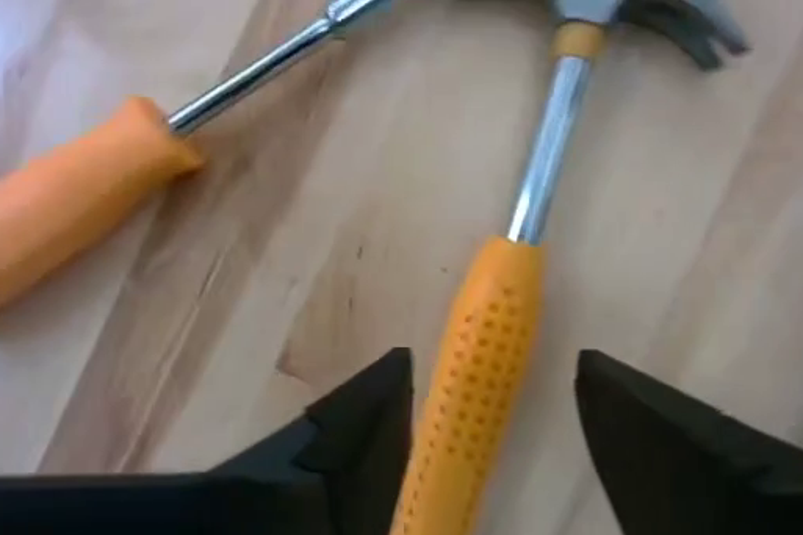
**Gripper needs to face the hammer near (492, 335). What's the shift across and up/down in mm?**
left by 2 millimetres, up by 3 millimetres

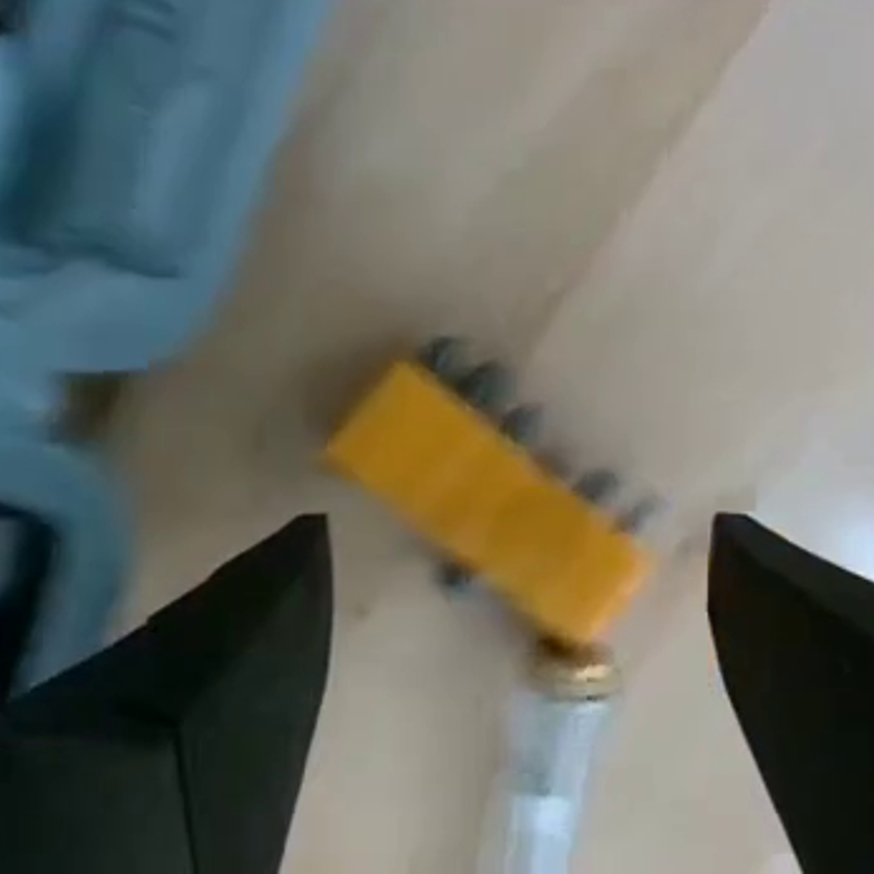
**Gripper needs to face the bit holder near (489, 502). What's the shift across and up/down in mm?**
left by 7 millimetres, up by 2 millimetres

